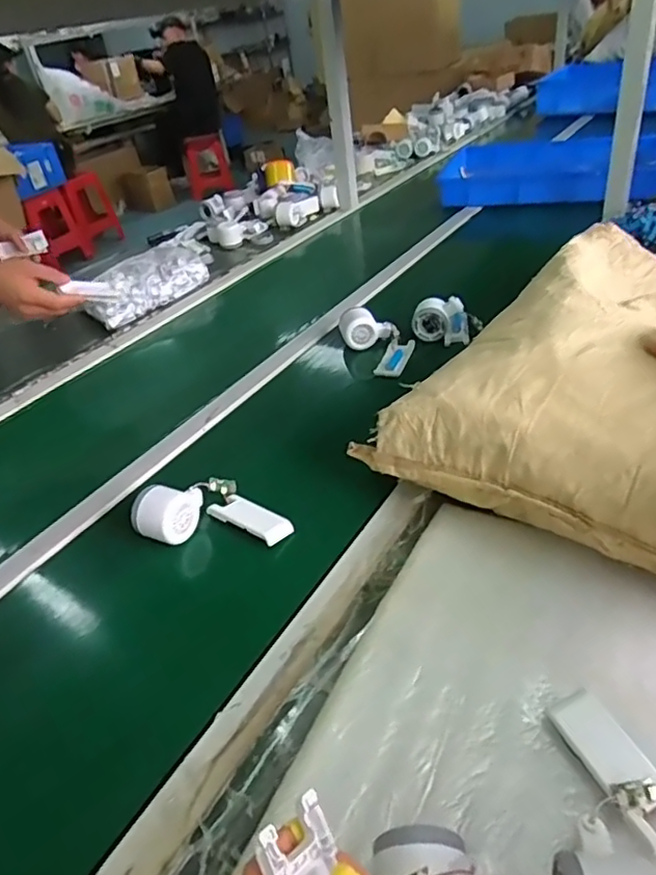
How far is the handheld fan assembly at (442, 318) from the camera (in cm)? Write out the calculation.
Opposite edges: (411, 323), (482, 323)
Actual size ≈ 11.8 cm
Size in the image = 482 - 411 = 71 px
Focal length ≈ 590 px
Distance from the camera = focal length × actual size / size in the image = 590 × 11.8 / 71 = 98.1 cm
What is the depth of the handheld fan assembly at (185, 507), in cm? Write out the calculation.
Opposite edges: (130, 523), (293, 525)
Actual size ≈ 18.6 cm
Size in the image = √((293 - 130)² + (525 - 523)²) = 163 px
Distance from the camera = focal length × actual size / size in the image = 590 × 18.6 / 163 = 67.3 cm
